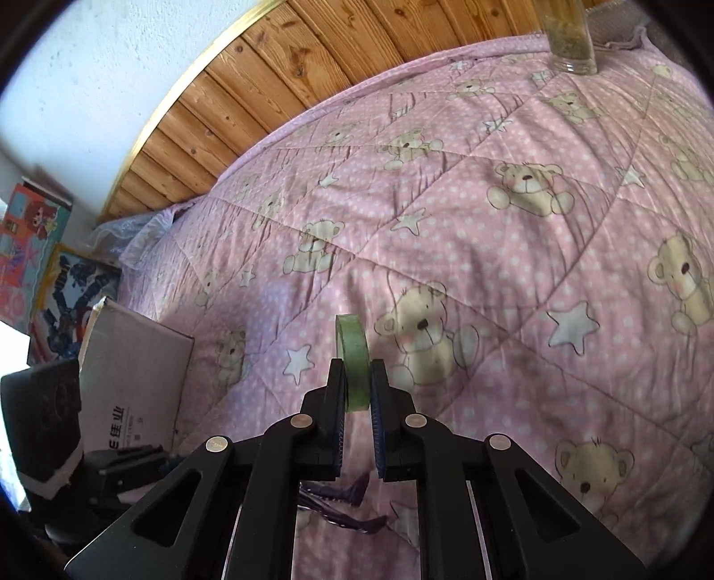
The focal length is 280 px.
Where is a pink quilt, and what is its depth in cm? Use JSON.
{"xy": [512, 224], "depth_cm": 14.0}
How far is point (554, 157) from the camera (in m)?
0.139
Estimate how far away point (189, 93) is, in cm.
32.8
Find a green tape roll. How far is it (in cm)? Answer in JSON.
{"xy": [350, 339], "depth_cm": 12.0}
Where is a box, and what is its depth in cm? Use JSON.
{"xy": [132, 359], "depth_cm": 20.7}
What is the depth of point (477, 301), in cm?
13.4
